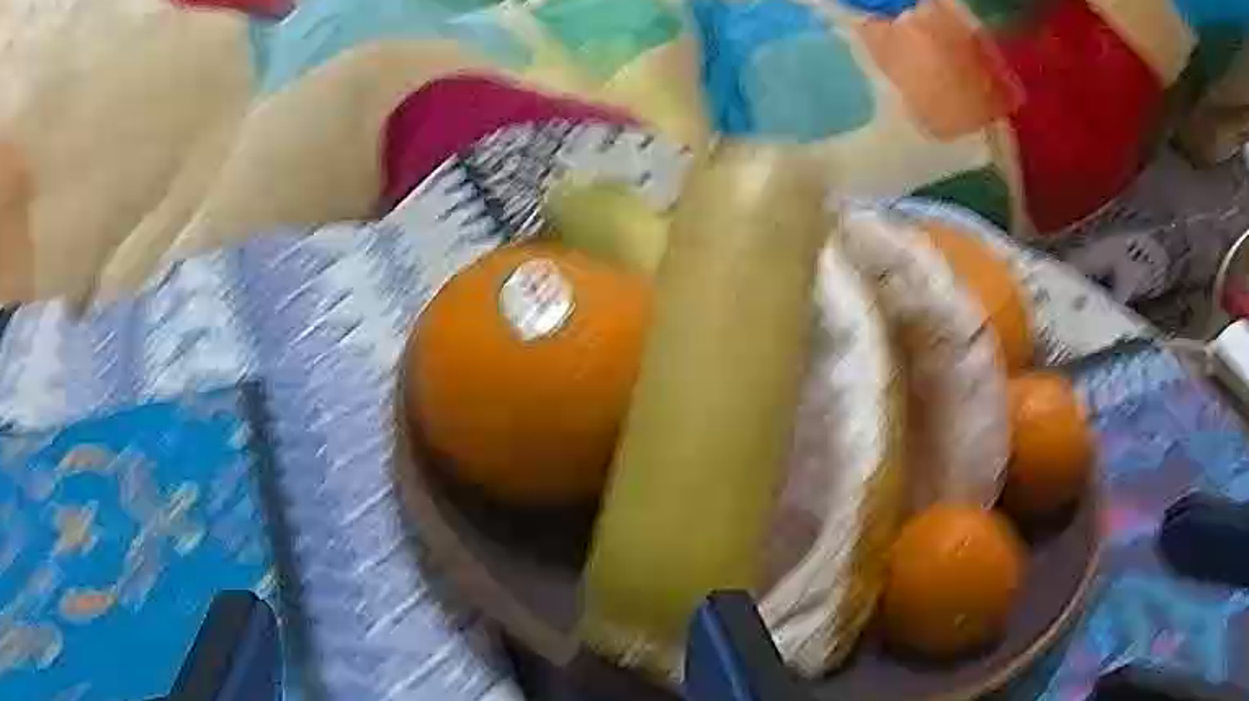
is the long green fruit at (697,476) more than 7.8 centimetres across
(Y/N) N.
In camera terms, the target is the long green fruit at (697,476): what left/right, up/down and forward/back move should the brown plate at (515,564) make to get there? Right: 3.3 centimetres, up: 2.4 centimetres and back: 4.0 centimetres.
